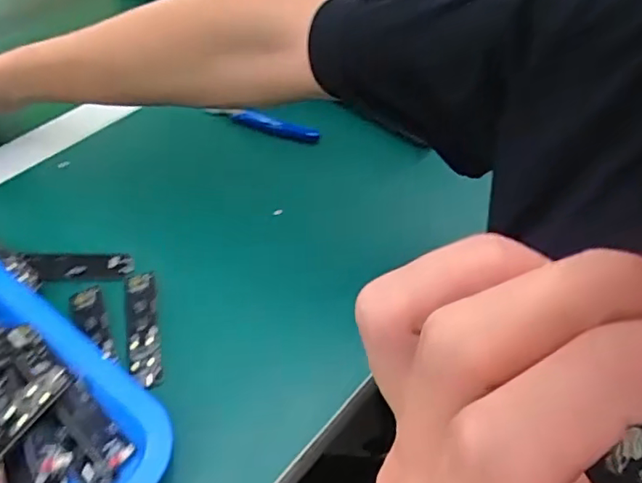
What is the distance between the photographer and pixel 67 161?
516mm

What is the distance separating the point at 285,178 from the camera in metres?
0.560

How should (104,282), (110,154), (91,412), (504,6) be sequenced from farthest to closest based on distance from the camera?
(110,154)
(104,282)
(91,412)
(504,6)

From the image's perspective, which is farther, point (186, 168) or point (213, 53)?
point (186, 168)

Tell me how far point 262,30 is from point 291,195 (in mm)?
220

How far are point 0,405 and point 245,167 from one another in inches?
11.84

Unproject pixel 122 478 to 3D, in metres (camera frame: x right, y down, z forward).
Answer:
(-0.119, 0.142, 0.340)

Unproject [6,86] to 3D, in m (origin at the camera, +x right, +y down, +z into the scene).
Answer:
(-0.236, -0.116, 0.426)

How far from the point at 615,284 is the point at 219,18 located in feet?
1.115

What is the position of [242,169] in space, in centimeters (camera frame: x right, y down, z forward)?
(-7.7, -7.0, 55.6)

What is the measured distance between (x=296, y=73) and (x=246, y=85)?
42 mm

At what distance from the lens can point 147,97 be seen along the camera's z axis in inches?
16.29

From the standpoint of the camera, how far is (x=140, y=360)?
1.293 ft

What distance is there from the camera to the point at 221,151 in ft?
1.792

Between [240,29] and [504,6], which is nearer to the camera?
[504,6]

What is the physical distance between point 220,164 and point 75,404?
27.1cm

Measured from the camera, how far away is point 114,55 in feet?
1.301

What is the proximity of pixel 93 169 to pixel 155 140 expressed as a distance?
0.062m

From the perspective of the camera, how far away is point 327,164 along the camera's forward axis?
55.3 cm

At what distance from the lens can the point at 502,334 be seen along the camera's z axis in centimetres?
9.8

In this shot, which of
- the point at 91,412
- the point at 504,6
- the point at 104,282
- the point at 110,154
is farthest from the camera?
the point at 110,154

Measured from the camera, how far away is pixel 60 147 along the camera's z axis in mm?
535

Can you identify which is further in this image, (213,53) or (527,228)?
(213,53)
